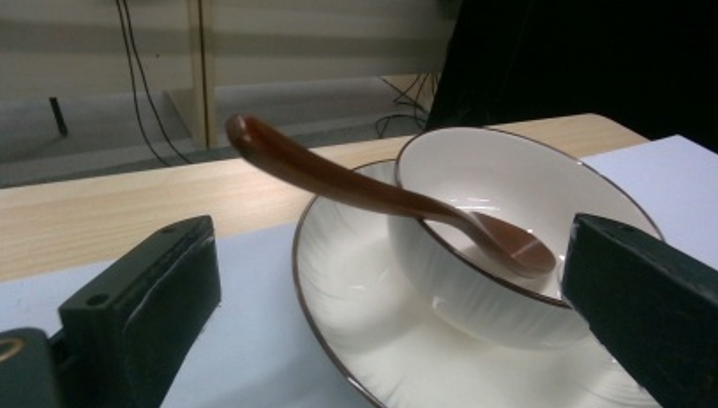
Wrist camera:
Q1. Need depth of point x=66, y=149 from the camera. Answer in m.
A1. 1.26

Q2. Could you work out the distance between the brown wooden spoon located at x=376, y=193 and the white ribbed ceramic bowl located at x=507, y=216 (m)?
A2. 0.12

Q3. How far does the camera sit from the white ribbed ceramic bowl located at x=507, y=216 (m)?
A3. 0.21

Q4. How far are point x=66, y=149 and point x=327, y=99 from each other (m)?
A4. 1.12

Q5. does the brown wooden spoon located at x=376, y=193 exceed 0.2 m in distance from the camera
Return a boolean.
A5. False

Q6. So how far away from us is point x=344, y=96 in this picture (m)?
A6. 2.02

